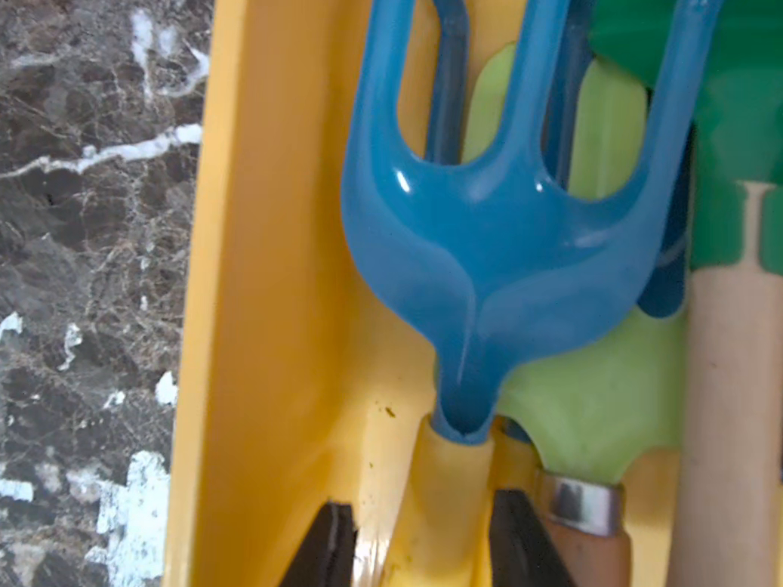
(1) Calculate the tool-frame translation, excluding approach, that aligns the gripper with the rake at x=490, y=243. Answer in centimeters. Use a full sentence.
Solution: In the gripper's frame, pointing the fingers straight at the rake at x=490, y=243 calls for a shift of 1.6 centimeters to the right and 4.1 centimeters up.
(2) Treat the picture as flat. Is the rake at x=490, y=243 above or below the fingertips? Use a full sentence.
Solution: The rake at x=490, y=243 appears above the fingertips in the picture.
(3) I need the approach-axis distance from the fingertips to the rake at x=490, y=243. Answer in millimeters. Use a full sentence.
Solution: The along-axis distance from the fingertips to the rake at x=490, y=243 works out to 31 millimeters.
